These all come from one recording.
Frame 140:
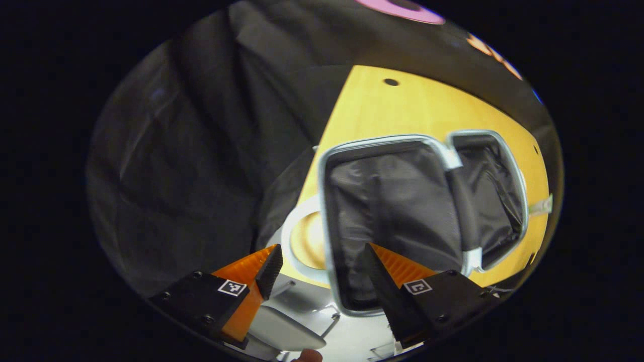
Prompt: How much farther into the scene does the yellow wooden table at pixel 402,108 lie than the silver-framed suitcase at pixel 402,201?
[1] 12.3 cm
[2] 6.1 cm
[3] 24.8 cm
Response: 1

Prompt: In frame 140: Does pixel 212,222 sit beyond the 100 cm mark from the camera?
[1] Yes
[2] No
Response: 2

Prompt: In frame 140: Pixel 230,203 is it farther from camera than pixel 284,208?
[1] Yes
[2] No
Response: 2

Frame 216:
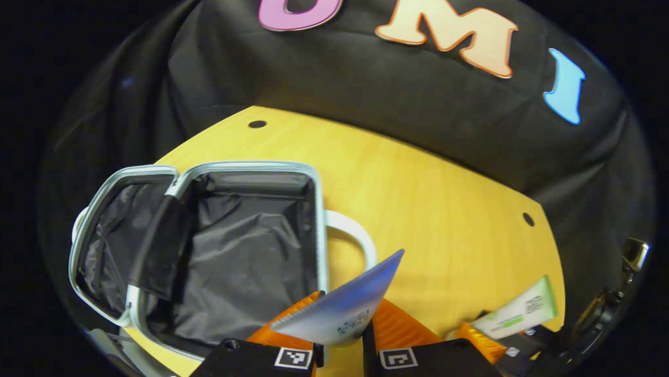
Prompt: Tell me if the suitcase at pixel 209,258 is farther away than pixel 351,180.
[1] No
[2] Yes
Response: 1

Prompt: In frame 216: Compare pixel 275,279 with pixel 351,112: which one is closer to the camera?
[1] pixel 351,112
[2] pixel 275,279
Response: 2

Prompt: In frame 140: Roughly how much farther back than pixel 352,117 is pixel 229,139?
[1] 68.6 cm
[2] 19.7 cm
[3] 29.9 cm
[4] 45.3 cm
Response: 2

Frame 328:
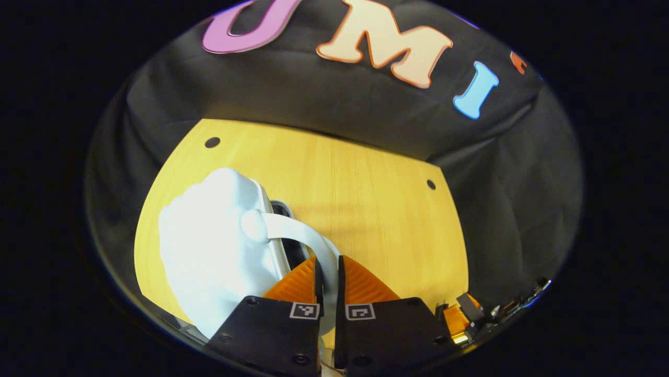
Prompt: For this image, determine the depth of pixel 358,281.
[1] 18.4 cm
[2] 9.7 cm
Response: 2

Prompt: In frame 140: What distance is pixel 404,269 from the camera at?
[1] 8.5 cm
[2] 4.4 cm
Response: 1

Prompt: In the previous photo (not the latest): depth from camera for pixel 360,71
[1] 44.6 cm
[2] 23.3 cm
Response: 1

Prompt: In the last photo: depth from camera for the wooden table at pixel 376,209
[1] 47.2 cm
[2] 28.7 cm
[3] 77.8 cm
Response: 1

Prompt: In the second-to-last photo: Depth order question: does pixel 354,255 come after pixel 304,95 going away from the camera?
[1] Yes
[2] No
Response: 2

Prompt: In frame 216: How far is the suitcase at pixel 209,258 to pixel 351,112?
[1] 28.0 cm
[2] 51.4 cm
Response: 2

